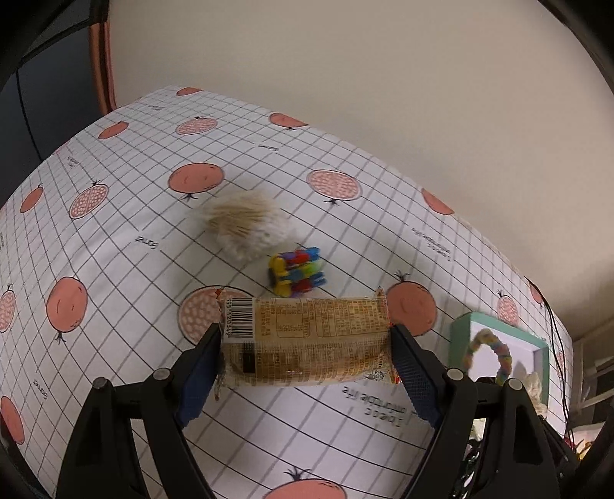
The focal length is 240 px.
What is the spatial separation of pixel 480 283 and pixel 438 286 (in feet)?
0.30

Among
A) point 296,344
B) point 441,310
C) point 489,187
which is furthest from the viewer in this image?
point 489,187

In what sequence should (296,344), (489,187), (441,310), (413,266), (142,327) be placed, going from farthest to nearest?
(489,187), (413,266), (441,310), (142,327), (296,344)

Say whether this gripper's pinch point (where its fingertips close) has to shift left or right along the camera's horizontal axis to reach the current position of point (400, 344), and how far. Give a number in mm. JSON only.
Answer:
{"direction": "right", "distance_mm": 43}

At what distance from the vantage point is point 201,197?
0.798ft

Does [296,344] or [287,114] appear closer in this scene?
[296,344]

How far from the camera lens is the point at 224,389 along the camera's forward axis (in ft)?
0.51

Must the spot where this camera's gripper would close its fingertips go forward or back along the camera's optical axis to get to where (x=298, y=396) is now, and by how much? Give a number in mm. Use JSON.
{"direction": "forward", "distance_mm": 34}

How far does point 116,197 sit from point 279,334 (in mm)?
286

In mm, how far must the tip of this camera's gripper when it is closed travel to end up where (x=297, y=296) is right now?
60

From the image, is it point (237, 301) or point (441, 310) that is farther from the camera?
point (441, 310)

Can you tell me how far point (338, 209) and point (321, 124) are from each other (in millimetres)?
207

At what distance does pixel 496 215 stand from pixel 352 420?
417mm

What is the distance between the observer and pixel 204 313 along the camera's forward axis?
18.3 cm

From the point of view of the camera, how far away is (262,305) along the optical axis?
0.336 ft

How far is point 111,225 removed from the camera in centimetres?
19.9

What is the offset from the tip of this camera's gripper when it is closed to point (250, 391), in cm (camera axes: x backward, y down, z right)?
(-2.9, 6.3, -4.3)

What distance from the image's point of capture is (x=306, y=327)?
0.10 m

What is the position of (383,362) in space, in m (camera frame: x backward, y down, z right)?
(-0.107, 0.050, 0.039)

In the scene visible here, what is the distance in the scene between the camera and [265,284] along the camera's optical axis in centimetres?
20.8

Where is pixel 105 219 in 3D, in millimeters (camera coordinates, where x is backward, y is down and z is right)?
(-201, -53, -238)

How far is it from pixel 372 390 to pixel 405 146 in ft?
1.18

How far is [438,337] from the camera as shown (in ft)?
0.70

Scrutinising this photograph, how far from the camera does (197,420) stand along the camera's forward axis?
13.7cm

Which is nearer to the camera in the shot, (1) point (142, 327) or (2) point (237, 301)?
(2) point (237, 301)

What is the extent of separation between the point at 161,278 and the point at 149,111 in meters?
0.42

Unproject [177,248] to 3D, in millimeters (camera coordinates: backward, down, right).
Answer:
(-207, -16, -126)
